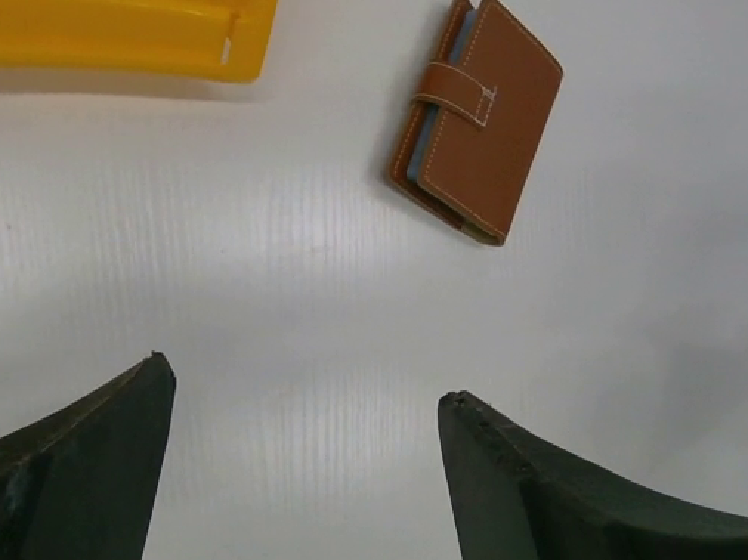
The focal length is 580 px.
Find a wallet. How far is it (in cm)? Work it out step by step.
Location: (482, 102)
Edge pixels: (441, 217), (514, 15)
Apparent span = √((514 - 441)² + (217 - 15)²) = 215 px
Actual span ≈ 10.6 cm
Distance = focal length × actual span / apparent span = 580 × 10.6 / 215 = 28.6 cm
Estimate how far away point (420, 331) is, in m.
0.304
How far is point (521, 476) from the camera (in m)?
0.089
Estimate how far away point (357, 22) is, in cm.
27.7
